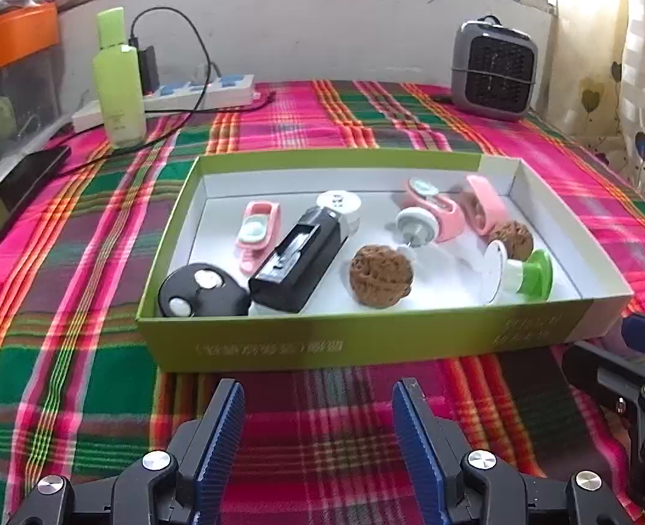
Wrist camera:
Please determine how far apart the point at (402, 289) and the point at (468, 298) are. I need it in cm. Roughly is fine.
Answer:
Looks like 4 cm.
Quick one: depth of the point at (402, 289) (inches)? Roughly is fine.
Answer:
Estimated at 7 in.
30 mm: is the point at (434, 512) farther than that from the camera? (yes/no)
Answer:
Yes.
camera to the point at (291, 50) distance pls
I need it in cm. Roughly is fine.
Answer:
Somewhere near 57 cm.
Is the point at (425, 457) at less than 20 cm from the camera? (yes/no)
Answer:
Yes.
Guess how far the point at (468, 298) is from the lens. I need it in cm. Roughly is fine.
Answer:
The point at (468, 298) sits about 19 cm away.
